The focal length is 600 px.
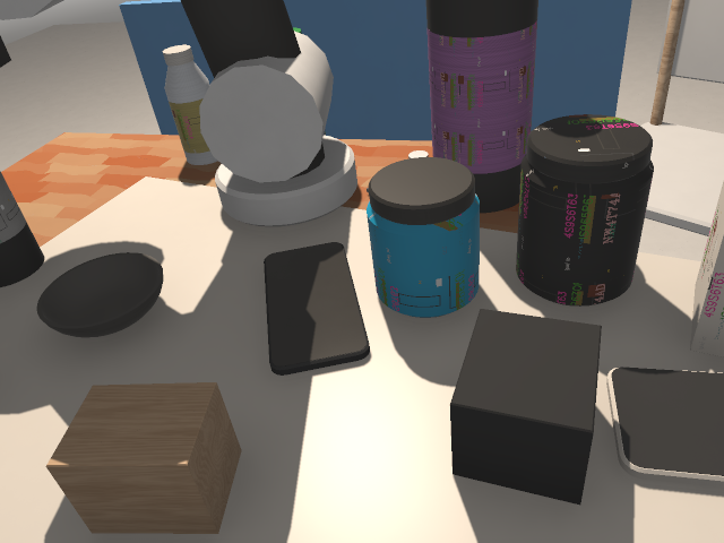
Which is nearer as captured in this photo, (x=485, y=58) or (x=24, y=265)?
(x=485, y=58)

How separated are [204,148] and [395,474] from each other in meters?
0.479

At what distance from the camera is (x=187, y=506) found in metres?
0.300

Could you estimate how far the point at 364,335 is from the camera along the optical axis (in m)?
0.413

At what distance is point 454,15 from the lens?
45.2 centimetres

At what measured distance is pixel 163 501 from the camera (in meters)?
0.299

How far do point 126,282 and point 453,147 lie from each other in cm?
29.9

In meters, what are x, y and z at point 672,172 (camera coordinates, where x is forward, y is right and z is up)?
(1.323, 0.686, 0.219)

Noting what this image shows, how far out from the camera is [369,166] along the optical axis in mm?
645

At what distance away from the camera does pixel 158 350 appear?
437mm

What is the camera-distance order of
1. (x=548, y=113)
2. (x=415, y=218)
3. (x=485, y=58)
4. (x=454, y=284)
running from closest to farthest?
(x=415, y=218) → (x=454, y=284) → (x=485, y=58) → (x=548, y=113)

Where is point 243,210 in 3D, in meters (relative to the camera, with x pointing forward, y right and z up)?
(0.556, -0.110, 0.056)

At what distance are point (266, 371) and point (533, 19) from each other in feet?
1.094

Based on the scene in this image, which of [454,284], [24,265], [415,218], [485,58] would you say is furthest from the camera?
[24,265]

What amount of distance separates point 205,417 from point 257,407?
81 mm

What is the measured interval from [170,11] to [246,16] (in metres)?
0.515

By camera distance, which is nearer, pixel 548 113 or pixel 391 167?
pixel 391 167

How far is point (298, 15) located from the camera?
33.71 inches

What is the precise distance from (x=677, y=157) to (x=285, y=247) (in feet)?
3.873

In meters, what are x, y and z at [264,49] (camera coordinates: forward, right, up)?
(0.495, -0.081, 0.184)

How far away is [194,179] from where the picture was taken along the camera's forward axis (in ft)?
2.193

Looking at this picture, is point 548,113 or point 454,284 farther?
point 548,113

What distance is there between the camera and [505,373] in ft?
0.997
